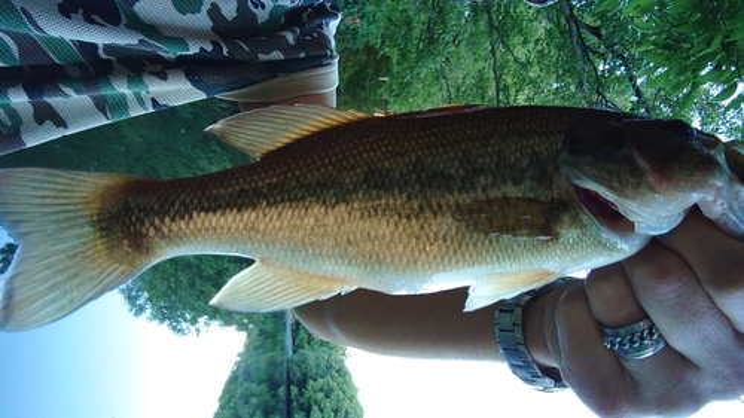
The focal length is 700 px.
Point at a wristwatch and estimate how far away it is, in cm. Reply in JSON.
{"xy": [517, 341], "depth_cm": 46.8}
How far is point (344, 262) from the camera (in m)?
0.426
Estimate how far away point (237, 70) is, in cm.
53.9
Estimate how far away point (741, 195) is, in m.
0.366
